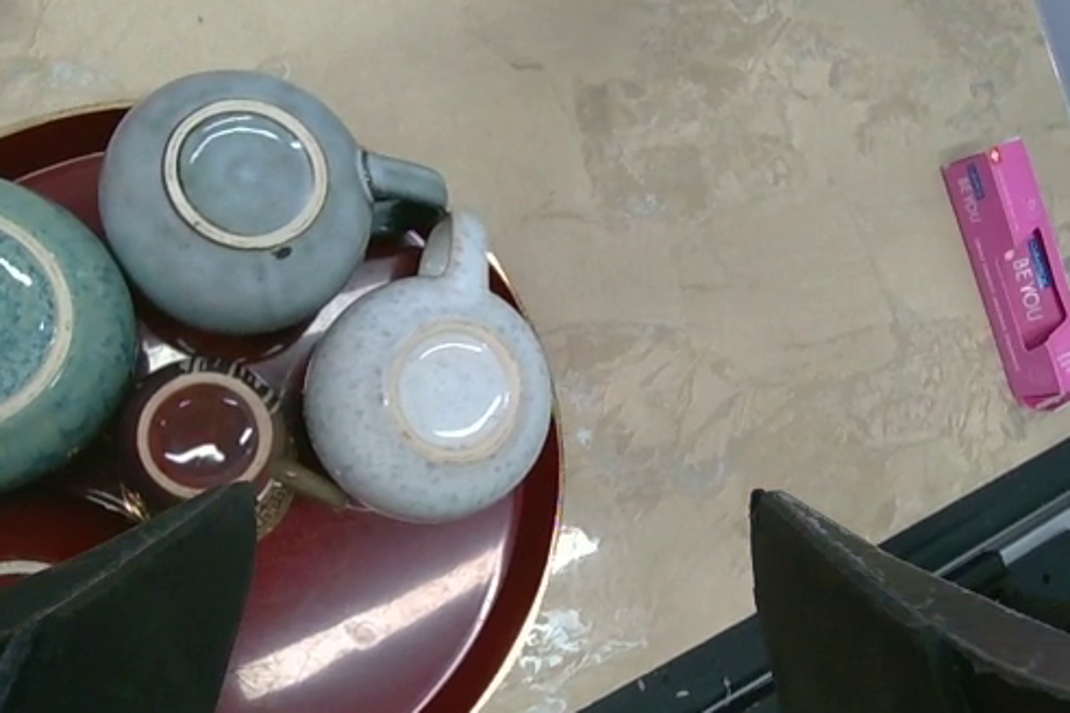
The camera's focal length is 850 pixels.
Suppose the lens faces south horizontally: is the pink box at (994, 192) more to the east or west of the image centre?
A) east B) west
B) west
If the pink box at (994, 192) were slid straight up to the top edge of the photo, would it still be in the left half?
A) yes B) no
B) no
